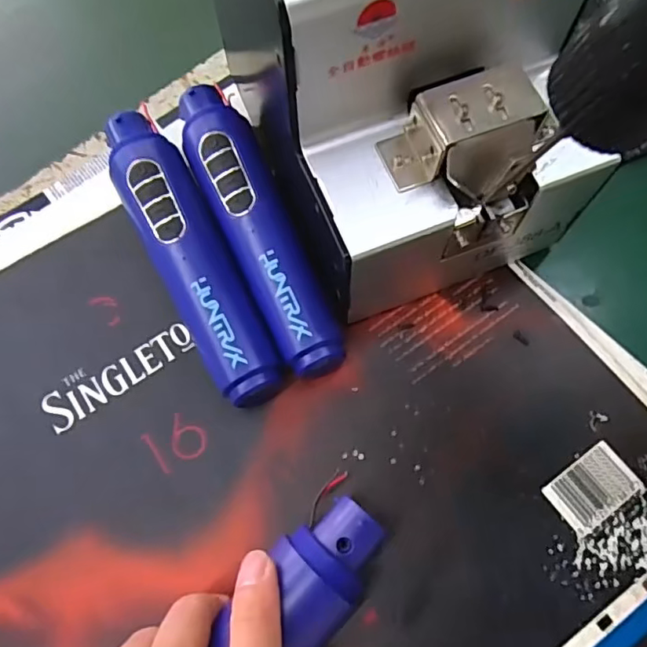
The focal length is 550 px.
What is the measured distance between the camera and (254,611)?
0.196m

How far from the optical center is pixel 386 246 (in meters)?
0.218

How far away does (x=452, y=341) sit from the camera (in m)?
0.281

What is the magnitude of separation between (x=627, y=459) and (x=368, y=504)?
122mm

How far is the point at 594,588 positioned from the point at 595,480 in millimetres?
45

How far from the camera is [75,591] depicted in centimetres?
24.2

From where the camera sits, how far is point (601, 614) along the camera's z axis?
0.232m

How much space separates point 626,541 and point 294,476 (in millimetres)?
151

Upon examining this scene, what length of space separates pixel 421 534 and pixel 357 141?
6.93 inches

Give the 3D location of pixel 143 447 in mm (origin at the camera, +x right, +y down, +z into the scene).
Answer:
(-89, 61, 269)

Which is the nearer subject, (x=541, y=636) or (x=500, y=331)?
(x=541, y=636)

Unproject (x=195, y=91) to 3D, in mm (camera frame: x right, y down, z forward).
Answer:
(-71, -130, 306)

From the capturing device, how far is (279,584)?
0.211m

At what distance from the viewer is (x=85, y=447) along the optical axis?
0.270 metres

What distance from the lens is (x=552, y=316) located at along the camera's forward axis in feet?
0.922

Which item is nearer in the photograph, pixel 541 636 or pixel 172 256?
pixel 541 636

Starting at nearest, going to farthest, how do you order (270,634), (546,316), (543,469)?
(270,634), (543,469), (546,316)

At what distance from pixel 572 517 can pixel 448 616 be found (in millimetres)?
71

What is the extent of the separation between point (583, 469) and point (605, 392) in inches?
1.57

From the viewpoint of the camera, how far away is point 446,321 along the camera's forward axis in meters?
0.285

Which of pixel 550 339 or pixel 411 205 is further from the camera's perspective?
pixel 550 339

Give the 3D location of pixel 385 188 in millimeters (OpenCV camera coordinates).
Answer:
(26, -56, 224)

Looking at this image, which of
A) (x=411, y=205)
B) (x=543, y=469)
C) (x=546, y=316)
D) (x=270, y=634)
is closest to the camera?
(x=270, y=634)
